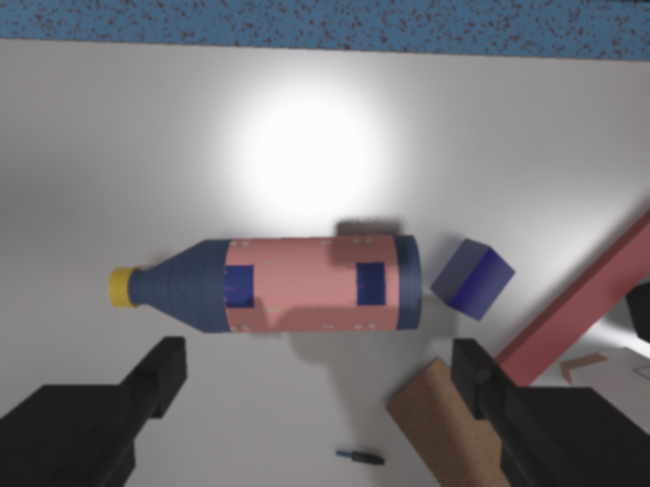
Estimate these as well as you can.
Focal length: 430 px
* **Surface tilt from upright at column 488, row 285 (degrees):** 42
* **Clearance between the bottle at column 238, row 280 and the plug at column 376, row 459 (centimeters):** 11.8
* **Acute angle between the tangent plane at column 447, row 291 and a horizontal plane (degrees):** 90
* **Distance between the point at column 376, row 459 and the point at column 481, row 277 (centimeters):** 17.7
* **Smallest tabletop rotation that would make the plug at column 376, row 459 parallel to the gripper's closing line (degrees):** 10
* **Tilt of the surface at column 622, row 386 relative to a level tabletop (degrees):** 90
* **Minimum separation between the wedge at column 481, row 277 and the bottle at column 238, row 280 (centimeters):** 1.9
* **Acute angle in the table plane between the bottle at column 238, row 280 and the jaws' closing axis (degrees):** 2
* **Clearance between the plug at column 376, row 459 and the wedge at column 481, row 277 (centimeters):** 13.9
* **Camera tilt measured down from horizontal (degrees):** 83
